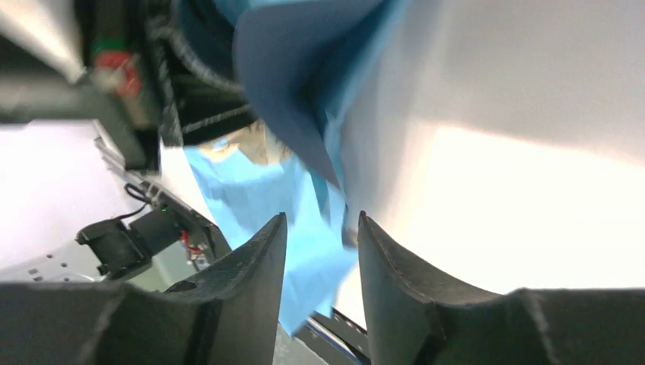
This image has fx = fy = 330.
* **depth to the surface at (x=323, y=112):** 6.7 inches
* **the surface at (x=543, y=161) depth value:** 5.4 inches
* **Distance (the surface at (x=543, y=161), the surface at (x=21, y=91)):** 7.9 inches
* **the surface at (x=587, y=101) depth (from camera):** 4.6 inches
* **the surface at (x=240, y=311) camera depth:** 2.5 inches
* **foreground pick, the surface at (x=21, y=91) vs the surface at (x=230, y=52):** The surface at (x=21, y=91)
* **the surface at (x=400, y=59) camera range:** 6.1 inches
